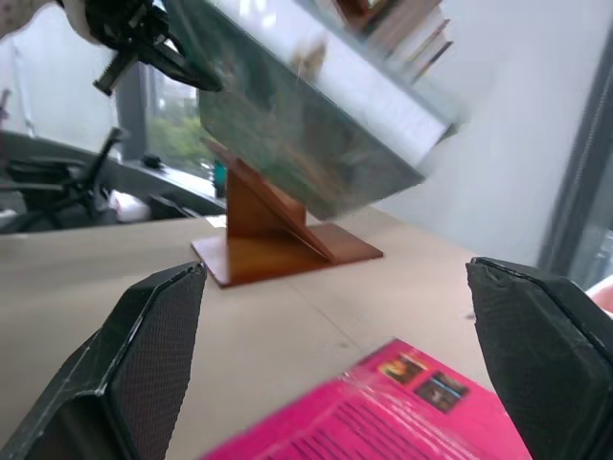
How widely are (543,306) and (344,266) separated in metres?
0.50

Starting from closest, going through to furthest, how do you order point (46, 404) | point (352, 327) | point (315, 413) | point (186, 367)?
point (46, 404)
point (186, 367)
point (315, 413)
point (352, 327)

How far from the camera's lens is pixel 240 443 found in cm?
25.2

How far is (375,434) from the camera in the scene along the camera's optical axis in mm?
262

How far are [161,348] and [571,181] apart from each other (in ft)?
2.79

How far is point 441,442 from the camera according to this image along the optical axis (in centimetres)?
26.2

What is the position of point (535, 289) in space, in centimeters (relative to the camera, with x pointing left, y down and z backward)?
(-4.6, 1.2, -7.4)

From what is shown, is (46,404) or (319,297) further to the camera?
(319,297)

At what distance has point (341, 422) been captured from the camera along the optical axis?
27.2 centimetres

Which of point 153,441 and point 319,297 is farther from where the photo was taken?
point 319,297

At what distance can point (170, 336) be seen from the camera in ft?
0.25

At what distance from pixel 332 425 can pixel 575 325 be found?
240 millimetres

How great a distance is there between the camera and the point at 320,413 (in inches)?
10.99

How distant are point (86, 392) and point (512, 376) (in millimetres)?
80

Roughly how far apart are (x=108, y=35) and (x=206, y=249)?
319mm

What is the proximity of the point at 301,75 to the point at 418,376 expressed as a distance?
0.27 metres

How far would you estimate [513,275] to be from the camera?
0.267 feet

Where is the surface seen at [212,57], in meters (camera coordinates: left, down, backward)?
(0.078, -0.150, -0.327)

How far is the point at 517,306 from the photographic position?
0.252 ft

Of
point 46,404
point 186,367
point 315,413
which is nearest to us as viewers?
point 46,404

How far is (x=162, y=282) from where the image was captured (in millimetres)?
80

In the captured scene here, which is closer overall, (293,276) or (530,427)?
(530,427)

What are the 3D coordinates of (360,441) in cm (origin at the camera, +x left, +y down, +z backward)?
(-4.0, 14.4, -25.6)
